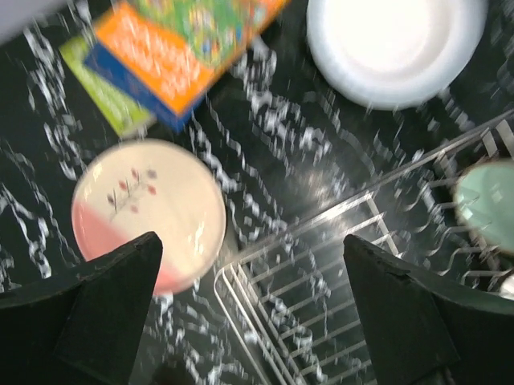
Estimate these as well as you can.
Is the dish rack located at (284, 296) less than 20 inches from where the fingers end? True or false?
true
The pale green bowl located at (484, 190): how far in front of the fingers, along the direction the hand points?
6.1 inches
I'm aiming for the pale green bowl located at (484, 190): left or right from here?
right
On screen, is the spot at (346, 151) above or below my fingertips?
above
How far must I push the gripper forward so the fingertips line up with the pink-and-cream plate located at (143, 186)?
7.9 inches
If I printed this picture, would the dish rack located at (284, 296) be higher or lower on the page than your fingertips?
lower
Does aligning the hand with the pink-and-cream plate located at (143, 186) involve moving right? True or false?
false
